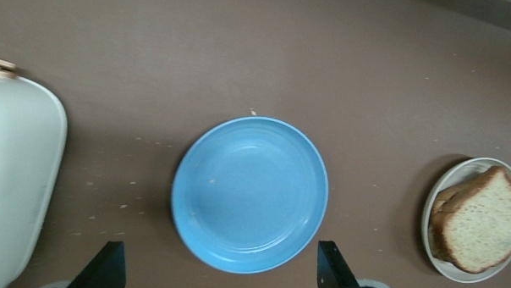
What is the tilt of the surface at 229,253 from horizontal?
24 degrees
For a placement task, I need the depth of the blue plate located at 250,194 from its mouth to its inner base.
2.0 cm
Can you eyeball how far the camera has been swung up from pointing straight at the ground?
19 degrees
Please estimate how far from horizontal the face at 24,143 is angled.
88 degrees
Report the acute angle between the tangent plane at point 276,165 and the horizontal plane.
4 degrees
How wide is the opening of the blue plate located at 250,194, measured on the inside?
19.0 cm
